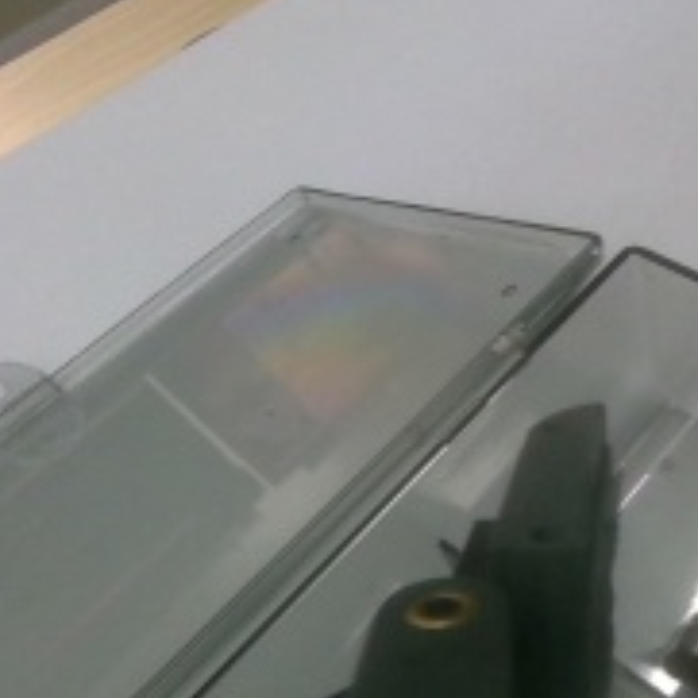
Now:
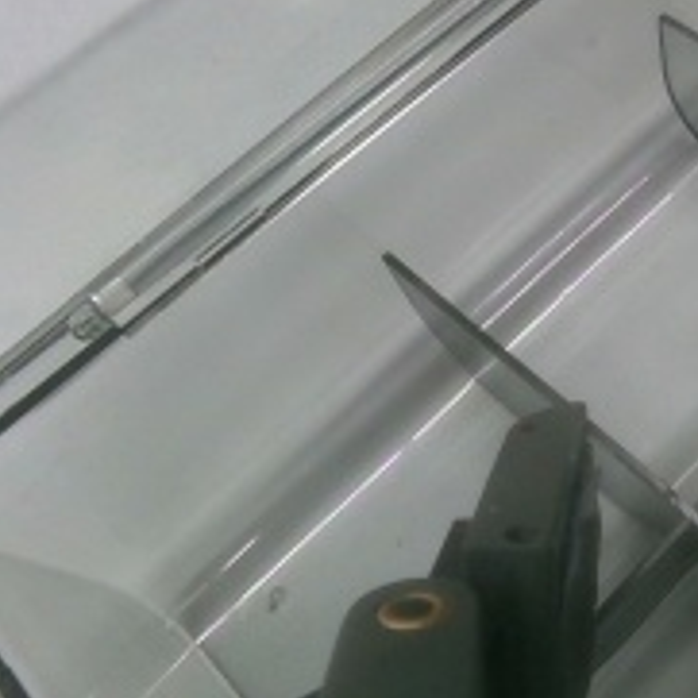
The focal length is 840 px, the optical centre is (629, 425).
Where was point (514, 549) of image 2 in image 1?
on the gripper
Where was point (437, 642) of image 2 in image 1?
on the gripper
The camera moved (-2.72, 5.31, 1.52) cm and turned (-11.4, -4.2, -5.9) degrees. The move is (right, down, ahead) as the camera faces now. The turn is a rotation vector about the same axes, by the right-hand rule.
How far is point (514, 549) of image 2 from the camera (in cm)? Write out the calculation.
In image 1: it moves with the camera, so can't triangulate
Depth by eye ≈ 7.1 cm
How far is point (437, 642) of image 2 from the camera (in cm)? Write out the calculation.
In image 1: it moves with the camera, so can't triangulate
Depth by eye ≈ 6.5 cm
